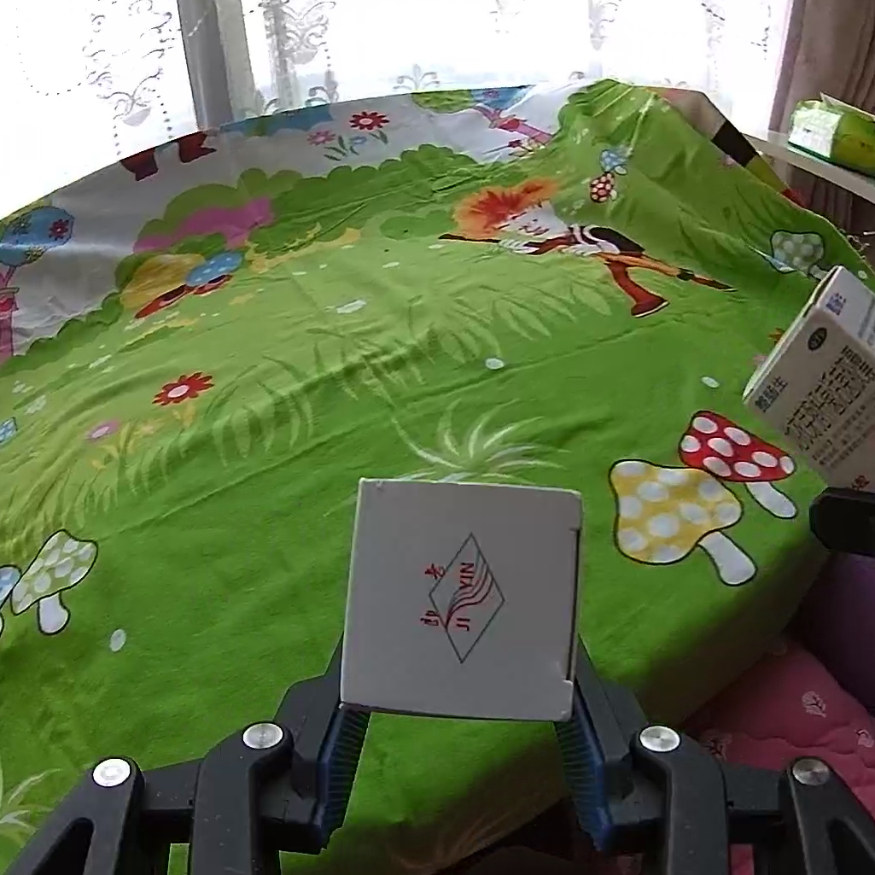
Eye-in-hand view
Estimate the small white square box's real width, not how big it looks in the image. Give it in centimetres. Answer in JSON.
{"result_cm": 3.8}

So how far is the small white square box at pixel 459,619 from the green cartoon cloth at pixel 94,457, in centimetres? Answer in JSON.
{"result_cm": 27.4}

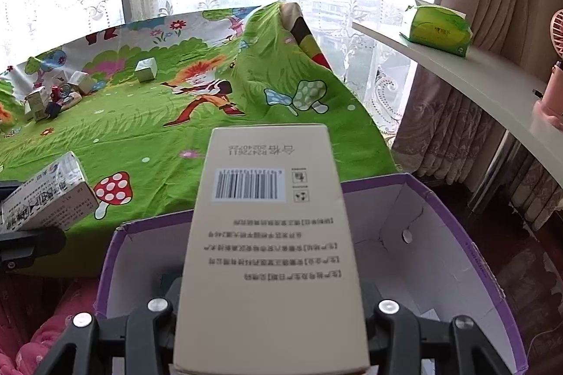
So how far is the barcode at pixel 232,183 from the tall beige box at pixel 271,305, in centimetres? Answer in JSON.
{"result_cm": 4.4}

